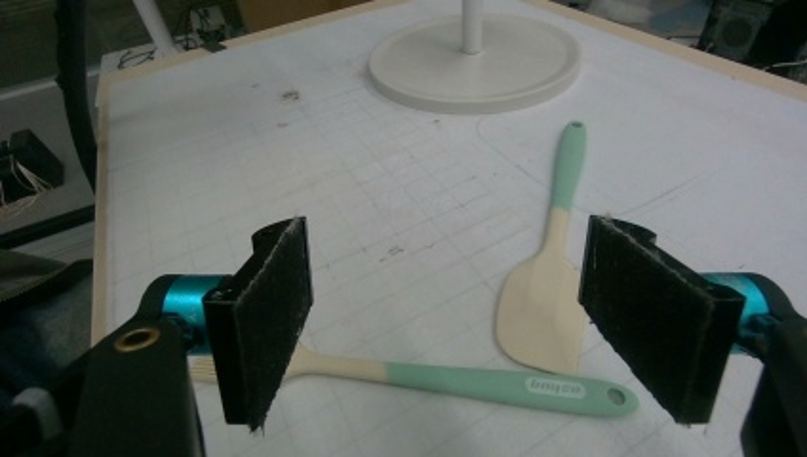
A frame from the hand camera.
The span of the mint-green handle near column 541, row 391 from edge to edge is 1.2 cm.
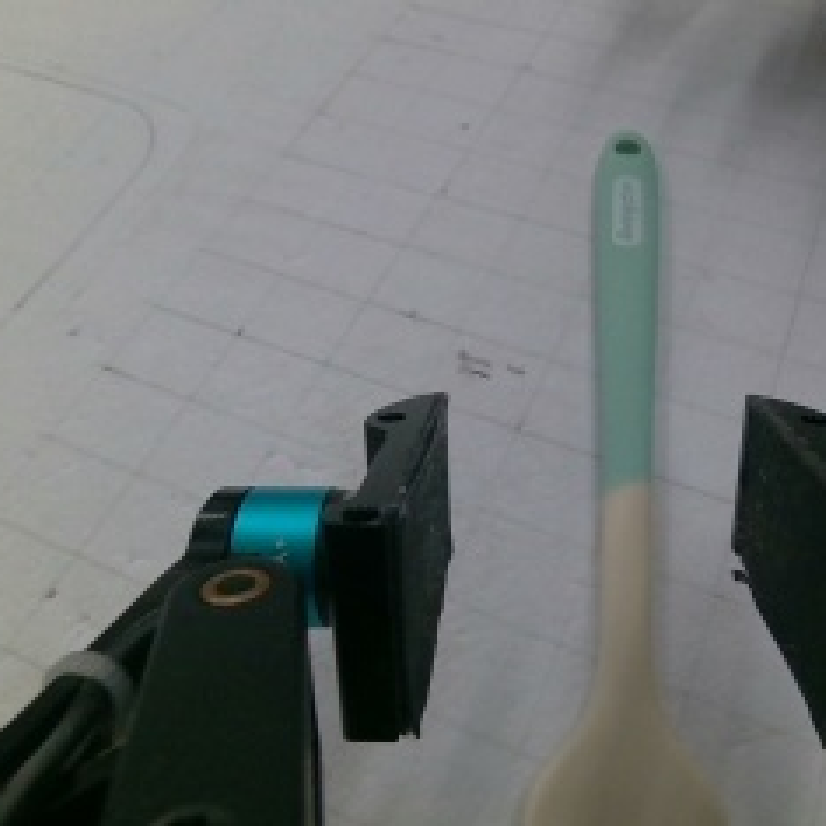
The span of the broader teal handle near column 628, row 180 from edge to edge is 1.4 cm.
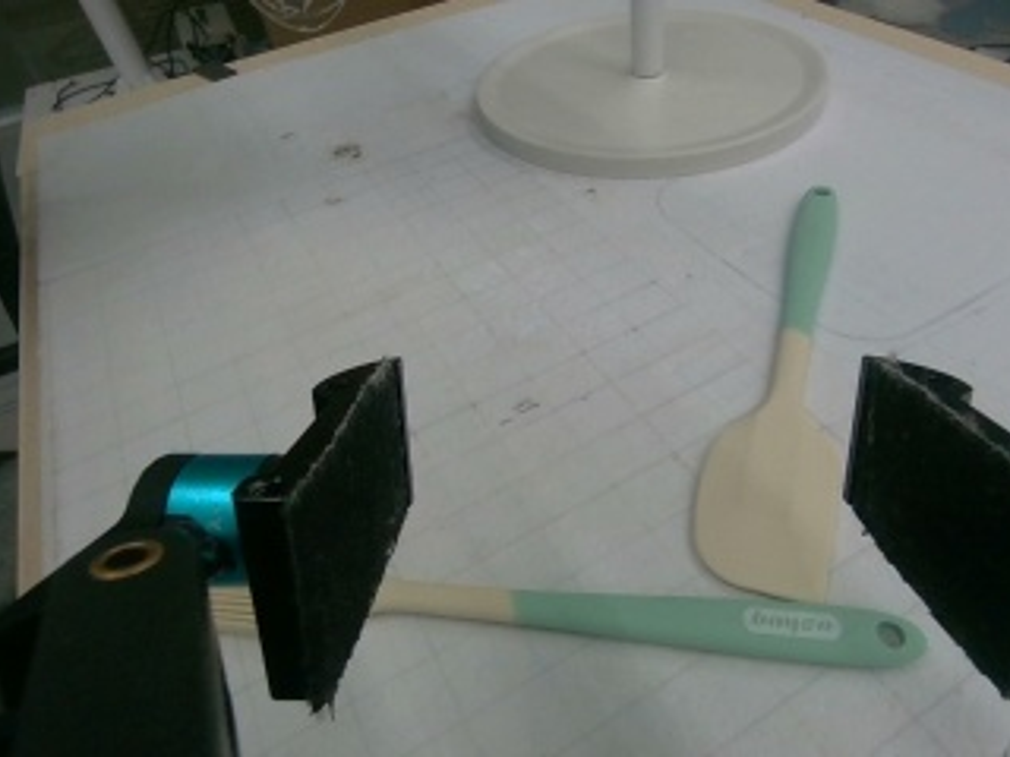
The span of the teal handle near column 822, row 635 from edge to edge is 1.3 cm.
